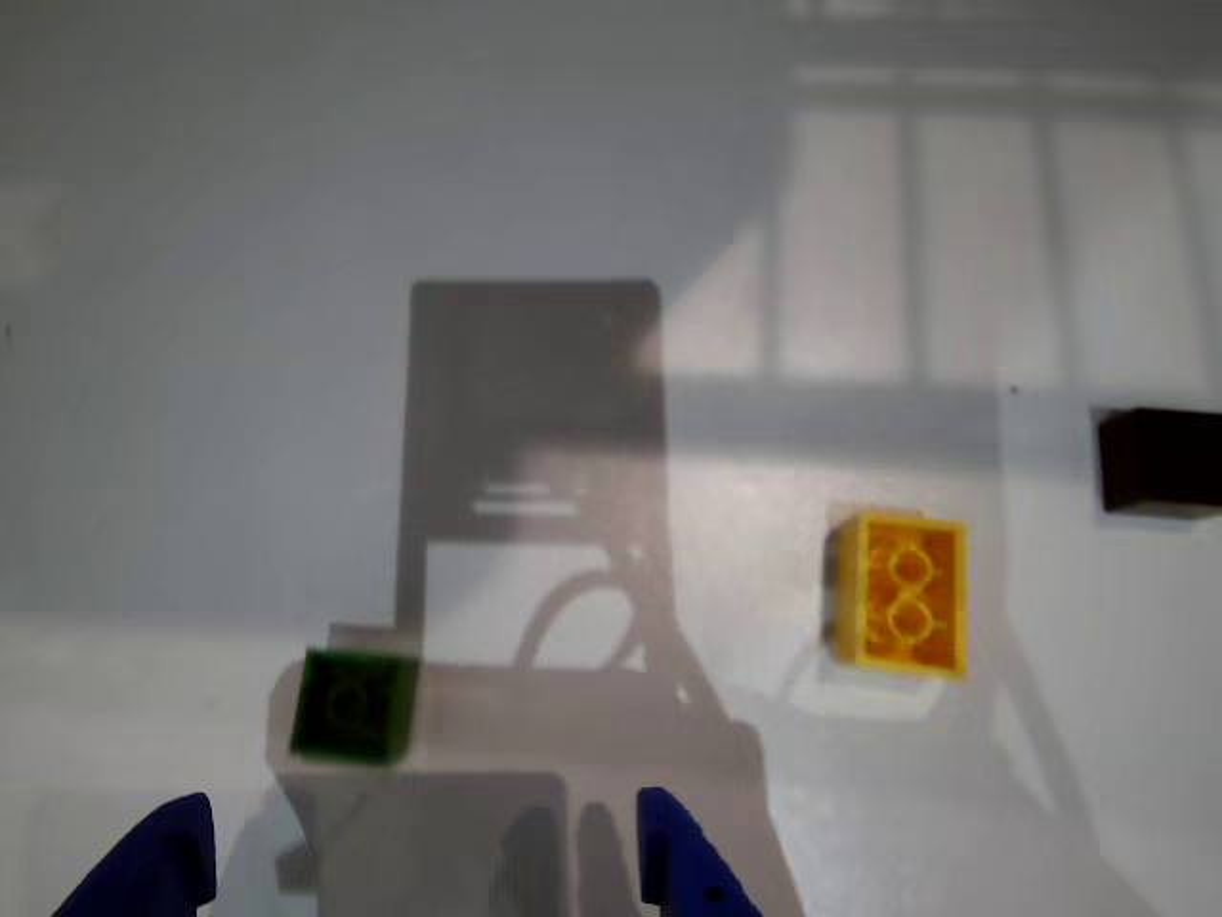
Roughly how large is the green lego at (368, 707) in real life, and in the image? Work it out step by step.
True size ≈ 1.9 cm
Edge pixels: (299, 697), (412, 714)
Apparent size = sqrt((412 - 299)^2 + (714 - 697)^2) = 114 px
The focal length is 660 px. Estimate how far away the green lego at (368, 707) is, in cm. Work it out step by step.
Depth = focal length * true size / apparent size = 660 * 1.9 / 114 = 11.0 cm
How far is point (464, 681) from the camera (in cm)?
12.1
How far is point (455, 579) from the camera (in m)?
0.125
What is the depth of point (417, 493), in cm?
12.9
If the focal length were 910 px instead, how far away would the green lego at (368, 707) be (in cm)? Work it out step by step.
Depth = focal length * true size / apparent size = 910 * 1.9 / 114 = 15.2 cm
